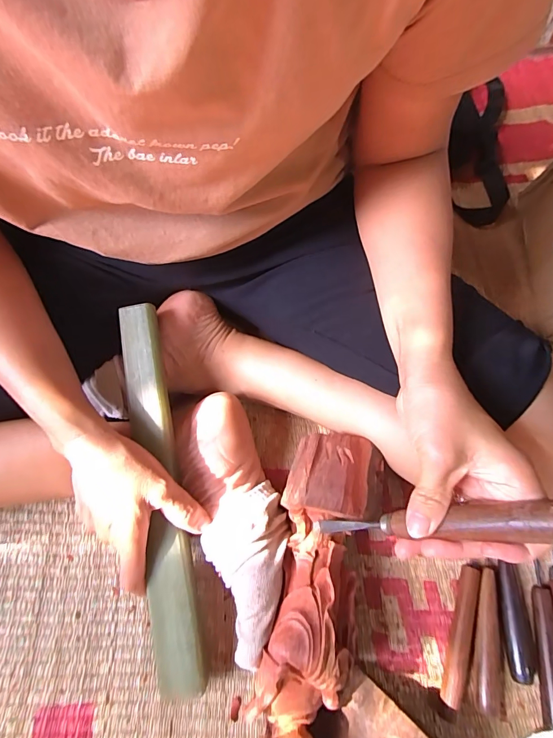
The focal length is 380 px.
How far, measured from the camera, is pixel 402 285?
298 mm

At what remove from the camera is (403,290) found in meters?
0.296

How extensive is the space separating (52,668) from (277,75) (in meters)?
0.459

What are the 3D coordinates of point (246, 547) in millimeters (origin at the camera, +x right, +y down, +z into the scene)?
(-24, 144, 307)

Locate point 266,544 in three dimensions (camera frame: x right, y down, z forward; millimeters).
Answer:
(-8, 145, 313)

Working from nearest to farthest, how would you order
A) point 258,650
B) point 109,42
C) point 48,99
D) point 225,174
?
point 109,42
point 48,99
point 225,174
point 258,650

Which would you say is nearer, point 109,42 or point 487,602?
point 109,42

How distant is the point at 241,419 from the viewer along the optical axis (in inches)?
14.03

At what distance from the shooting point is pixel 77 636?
1.086 feet

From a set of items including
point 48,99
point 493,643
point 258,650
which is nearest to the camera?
point 48,99

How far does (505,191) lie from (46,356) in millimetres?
611

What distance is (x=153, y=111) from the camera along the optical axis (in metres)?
0.182

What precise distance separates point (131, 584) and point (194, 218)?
29.4 cm

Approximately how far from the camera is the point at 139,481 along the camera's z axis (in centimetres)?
29.2

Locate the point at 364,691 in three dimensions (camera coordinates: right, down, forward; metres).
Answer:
(0.071, 0.260, 0.306)

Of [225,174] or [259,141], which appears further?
[225,174]

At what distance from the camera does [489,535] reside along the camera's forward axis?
0.736 ft

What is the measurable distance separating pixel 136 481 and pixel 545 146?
2.531ft

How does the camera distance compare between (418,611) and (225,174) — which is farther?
(418,611)

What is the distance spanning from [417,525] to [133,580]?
0.223 meters

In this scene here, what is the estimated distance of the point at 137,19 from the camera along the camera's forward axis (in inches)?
6.13

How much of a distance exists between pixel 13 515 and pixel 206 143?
1.233 ft

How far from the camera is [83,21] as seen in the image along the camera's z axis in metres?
0.152
